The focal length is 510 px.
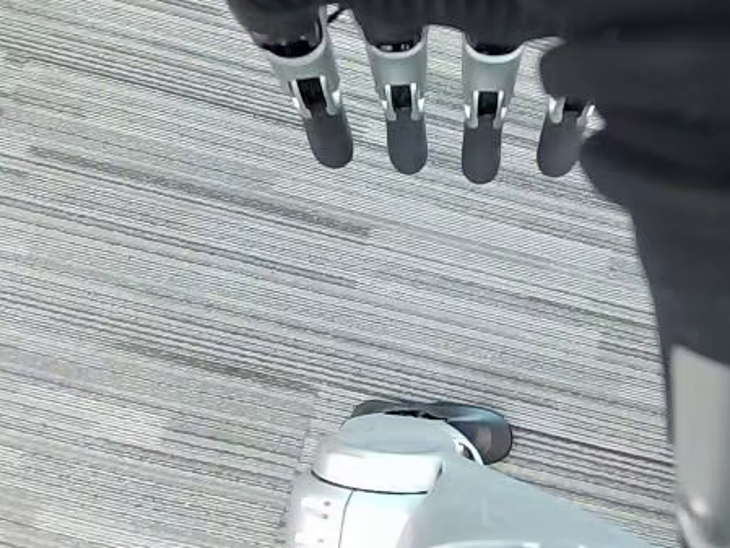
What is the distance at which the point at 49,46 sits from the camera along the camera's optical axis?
0.657m

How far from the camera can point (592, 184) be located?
6.1 cm

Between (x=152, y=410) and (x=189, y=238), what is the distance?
0.193 meters

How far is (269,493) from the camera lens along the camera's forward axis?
1.885ft

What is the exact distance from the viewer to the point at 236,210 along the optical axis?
612 millimetres

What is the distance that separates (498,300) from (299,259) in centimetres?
23.4

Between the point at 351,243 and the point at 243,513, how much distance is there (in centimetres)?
32.2

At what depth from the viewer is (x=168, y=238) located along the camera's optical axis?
24.11 inches

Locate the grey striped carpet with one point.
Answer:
(86,269)

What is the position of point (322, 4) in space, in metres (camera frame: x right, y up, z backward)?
(-0.007, 0.046, -0.089)

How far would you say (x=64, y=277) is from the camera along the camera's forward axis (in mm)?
615

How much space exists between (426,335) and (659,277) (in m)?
0.520

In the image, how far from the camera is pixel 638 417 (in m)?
0.540

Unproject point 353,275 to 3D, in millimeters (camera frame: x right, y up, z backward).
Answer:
(-12, -2, -592)

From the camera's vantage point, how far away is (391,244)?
1.949 feet
